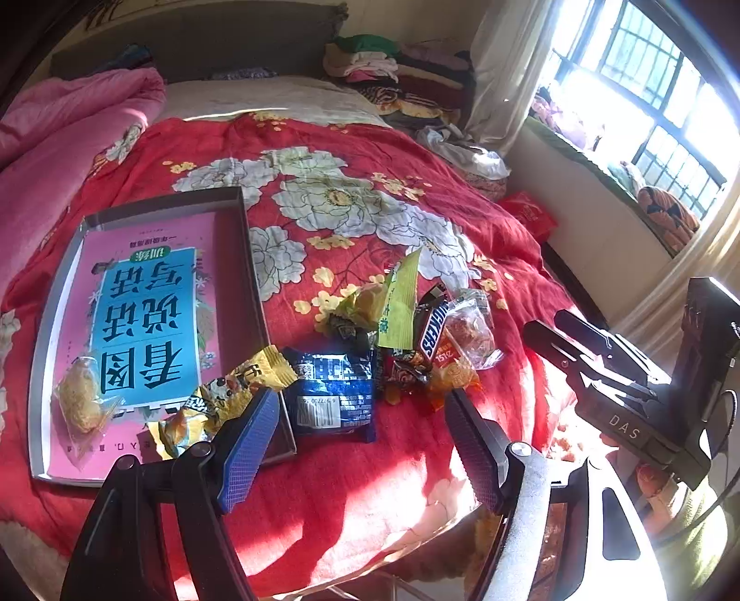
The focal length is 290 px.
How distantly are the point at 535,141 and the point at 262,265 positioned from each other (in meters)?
1.786

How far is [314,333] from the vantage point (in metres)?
0.240

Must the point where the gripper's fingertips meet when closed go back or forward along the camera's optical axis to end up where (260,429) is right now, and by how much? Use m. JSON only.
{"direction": "back", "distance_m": 0.037}

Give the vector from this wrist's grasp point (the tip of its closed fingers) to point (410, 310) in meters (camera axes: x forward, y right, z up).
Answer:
(0.067, 0.032, 0.039)

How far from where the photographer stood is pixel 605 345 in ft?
0.551

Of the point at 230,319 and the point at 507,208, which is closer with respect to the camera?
the point at 230,319

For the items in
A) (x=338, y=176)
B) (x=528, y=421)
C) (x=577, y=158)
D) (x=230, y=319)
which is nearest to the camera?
(x=230, y=319)

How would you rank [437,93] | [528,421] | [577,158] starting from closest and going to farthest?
[528,421], [577,158], [437,93]

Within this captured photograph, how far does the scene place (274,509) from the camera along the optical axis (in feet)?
0.499

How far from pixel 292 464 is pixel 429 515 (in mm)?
112

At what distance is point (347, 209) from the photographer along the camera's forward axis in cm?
35.6

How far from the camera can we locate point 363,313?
0.237 m

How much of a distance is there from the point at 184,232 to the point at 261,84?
1.250 metres

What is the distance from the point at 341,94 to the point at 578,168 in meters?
1.292

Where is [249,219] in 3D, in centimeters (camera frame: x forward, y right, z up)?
(31.2, -13.8, 11.7)

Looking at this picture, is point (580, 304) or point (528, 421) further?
point (580, 304)

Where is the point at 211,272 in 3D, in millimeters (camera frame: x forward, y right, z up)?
(248, -148, 43)

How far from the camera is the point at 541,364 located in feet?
0.929

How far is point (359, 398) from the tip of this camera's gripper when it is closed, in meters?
0.064

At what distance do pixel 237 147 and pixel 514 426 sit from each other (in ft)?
1.965

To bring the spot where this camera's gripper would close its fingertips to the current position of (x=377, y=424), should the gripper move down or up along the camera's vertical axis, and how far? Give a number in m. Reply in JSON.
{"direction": "down", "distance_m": 0.049}

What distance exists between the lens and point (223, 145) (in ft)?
1.418

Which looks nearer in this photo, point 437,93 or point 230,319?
point 230,319

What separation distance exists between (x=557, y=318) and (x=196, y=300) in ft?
1.044

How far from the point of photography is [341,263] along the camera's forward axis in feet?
0.941

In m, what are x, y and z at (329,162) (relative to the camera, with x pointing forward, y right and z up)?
(0.442, -0.061, 0.268)

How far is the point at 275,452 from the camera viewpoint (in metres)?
0.164
